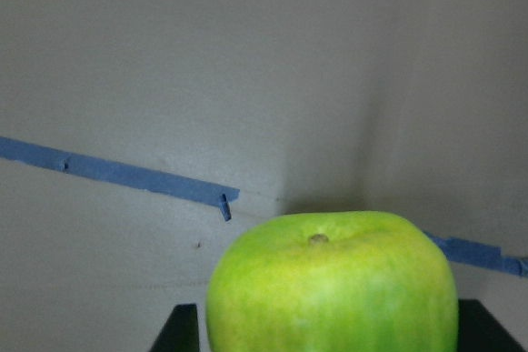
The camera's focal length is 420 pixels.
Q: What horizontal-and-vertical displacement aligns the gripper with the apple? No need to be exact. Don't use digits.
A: Right by zero centimetres, up by two centimetres.
